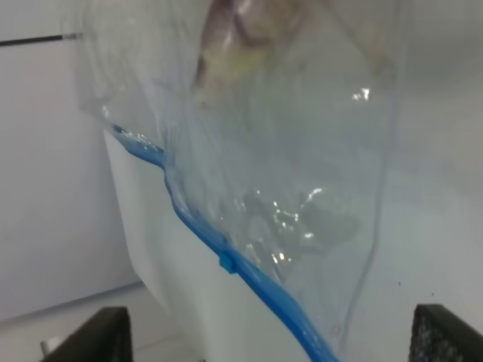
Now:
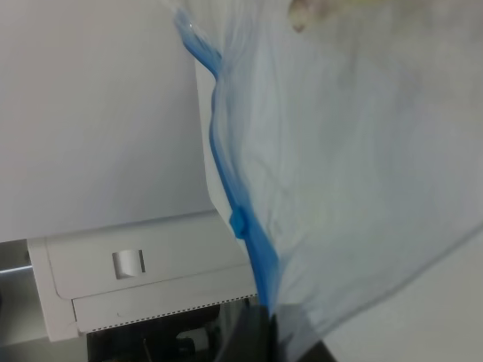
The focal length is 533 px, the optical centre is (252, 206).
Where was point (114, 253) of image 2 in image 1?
[42, 342]
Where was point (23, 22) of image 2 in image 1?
out of view
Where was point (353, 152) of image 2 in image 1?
[246, 209]
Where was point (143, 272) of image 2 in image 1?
hidden
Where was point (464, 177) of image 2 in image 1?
[326, 219]
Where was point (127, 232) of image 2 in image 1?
[55, 318]
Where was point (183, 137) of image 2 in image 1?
[102, 215]
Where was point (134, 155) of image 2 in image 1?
[54, 238]
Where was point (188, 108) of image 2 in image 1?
[104, 187]
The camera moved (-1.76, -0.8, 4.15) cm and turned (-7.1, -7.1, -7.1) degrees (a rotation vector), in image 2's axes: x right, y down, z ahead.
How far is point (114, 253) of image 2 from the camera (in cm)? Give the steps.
Match in image 1: (42, 342)
Lens distortion: small
Corrected for the turn = (42, 342) rotated by (7.1, 7.1, 7.1) degrees = (108, 248)
Parallax in x = 108 − 114 = -6 px, too small to triangulate
Depth ≈ 117.8 cm
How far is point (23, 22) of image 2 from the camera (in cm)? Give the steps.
Match in image 1: out of view, so can't triangulate
Depth ≈ 63.9 cm
